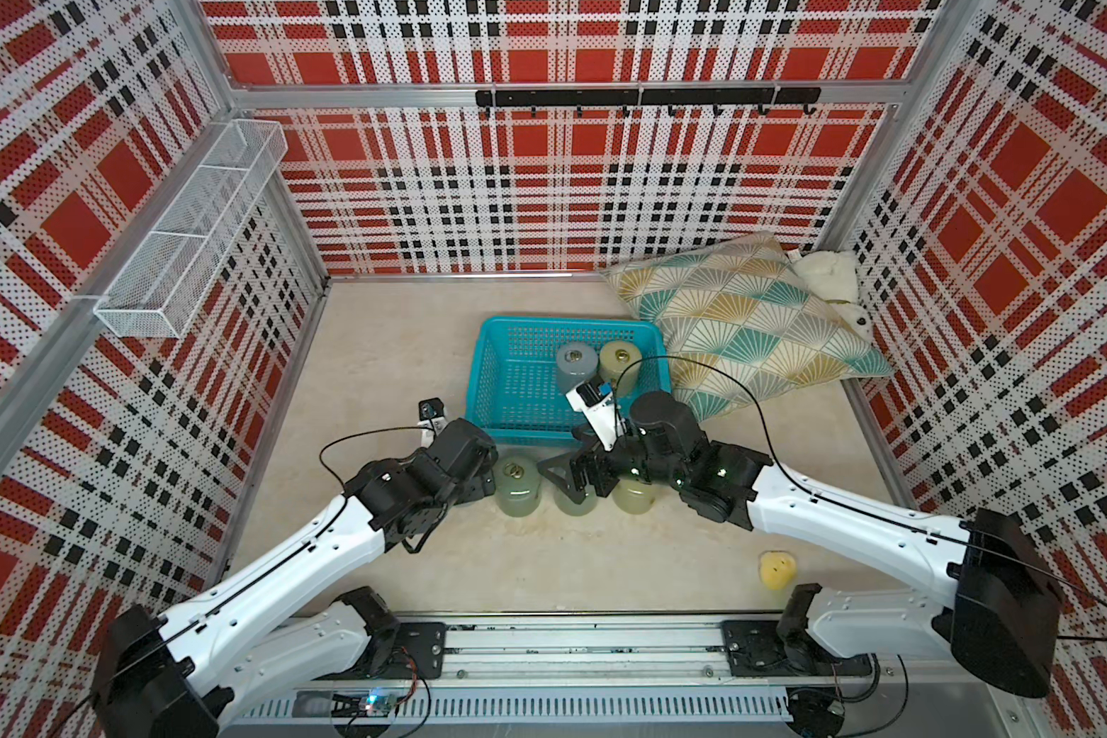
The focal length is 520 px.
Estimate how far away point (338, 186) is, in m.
1.089
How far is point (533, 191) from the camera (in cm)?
111.6
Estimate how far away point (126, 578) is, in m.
0.697
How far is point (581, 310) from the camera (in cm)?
117.2
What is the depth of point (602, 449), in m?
0.666
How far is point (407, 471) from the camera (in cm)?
60.3
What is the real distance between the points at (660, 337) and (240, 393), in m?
0.793
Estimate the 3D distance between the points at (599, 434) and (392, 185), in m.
0.722
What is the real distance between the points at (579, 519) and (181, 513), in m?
0.627
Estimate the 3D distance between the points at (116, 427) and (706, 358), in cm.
87.9
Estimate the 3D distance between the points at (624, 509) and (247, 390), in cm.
73.9
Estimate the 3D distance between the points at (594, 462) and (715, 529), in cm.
34.9
